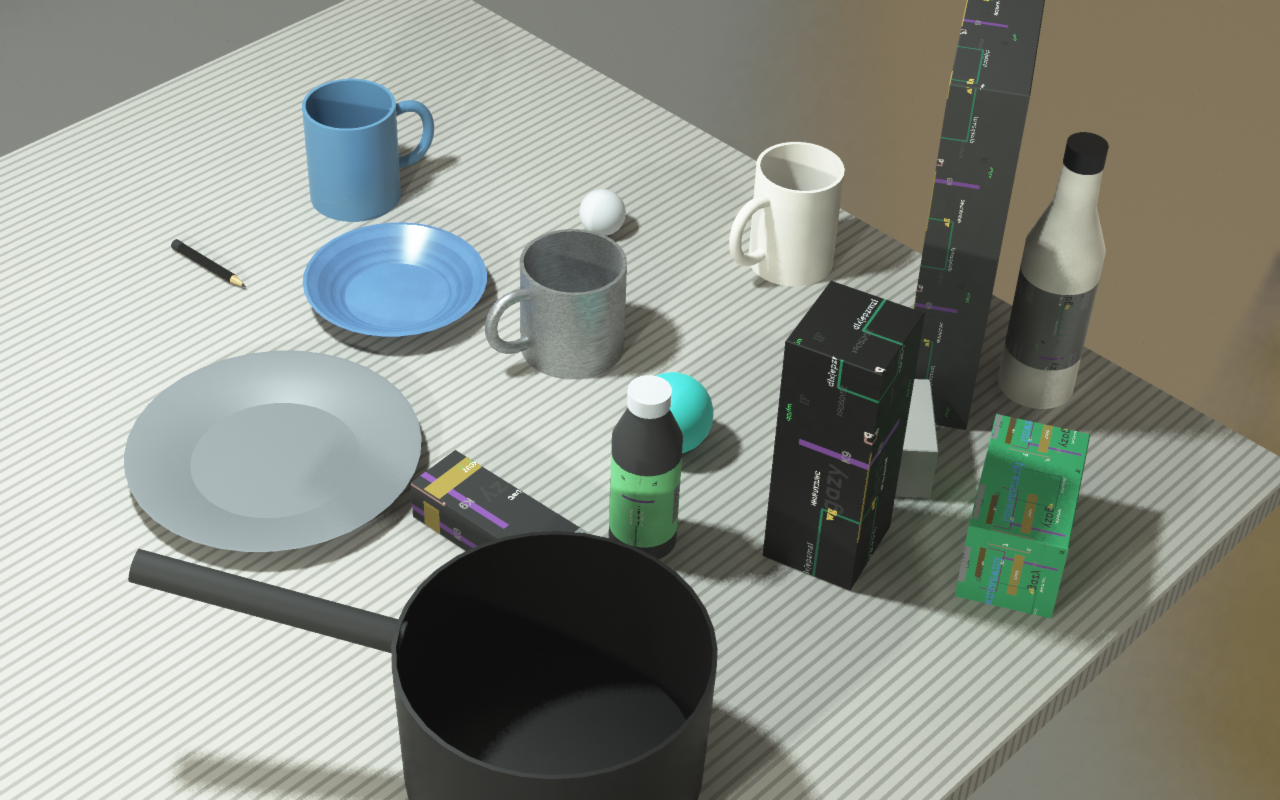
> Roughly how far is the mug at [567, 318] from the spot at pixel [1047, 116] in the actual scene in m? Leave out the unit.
2.16
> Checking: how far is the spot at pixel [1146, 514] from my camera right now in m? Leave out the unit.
1.51
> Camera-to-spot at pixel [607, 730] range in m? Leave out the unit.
1.33
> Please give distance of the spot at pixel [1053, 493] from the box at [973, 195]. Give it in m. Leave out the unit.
0.22
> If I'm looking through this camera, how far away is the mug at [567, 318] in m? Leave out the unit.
1.56
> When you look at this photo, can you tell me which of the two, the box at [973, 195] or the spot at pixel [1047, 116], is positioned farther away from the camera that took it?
spot at pixel [1047, 116]
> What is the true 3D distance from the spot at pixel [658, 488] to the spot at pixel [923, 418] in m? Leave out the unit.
0.23
